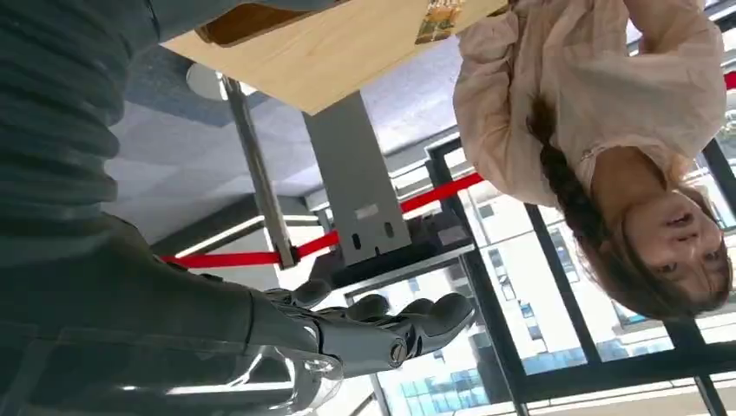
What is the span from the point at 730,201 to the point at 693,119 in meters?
3.025

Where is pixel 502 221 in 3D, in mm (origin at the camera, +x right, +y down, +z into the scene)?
(1281, 97, 3584)

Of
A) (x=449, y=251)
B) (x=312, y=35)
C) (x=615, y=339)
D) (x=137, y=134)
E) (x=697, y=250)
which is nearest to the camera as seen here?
(x=312, y=35)

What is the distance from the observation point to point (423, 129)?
3483 millimetres

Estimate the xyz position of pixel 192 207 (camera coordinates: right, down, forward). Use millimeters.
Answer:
(-1617, -34, 3448)

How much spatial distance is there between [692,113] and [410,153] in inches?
121.30

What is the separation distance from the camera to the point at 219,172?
286.9cm

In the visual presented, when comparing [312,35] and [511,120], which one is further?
[511,120]

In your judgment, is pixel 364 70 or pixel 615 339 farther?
pixel 615 339

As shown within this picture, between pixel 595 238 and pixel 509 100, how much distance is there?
13.51 inches

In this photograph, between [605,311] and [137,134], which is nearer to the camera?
[137,134]

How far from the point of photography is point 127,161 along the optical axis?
7.480 feet

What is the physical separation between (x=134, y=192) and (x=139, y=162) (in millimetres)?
518

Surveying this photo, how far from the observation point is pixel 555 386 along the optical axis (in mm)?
3392

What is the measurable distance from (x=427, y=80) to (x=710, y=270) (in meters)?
2.202

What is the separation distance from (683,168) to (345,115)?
3.071ft

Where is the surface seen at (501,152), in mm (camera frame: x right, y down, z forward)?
(295, -131, 830)

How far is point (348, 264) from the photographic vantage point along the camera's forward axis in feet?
3.755

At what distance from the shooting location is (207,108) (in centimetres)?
201.7

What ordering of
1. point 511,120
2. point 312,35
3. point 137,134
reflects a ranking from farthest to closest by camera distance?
point 137,134 > point 511,120 > point 312,35

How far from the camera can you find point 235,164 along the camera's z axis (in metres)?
2.829

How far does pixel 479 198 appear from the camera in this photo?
3629 mm

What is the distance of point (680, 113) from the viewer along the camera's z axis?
25.55 inches
